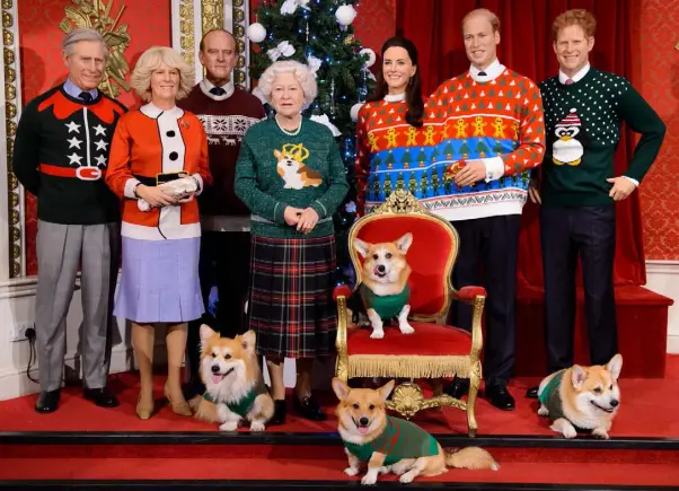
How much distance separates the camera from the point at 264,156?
369 cm

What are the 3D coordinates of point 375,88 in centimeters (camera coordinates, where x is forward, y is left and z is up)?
(435, -19, 85)

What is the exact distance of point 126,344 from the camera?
16.2 feet

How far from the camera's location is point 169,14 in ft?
16.4

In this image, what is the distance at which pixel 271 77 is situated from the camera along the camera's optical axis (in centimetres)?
366

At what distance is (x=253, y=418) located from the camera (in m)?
3.71

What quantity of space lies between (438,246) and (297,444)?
1.18 m

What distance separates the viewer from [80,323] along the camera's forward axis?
4723 mm

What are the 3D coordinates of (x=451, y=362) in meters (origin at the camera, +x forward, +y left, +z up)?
(3.57, -0.50, -0.53)

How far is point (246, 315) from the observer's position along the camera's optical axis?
413cm

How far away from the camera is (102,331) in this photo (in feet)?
13.7

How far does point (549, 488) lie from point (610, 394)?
1.78ft

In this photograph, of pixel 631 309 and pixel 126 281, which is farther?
pixel 631 309

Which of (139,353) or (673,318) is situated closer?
(139,353)

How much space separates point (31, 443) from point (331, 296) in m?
1.55

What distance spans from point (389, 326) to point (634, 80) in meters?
2.58

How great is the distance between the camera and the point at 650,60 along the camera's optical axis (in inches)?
206

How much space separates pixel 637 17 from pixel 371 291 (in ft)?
9.49

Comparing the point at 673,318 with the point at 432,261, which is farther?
the point at 673,318

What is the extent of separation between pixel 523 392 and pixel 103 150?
2.58 m

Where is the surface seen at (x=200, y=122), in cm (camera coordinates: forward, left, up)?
(393, 69, 61)
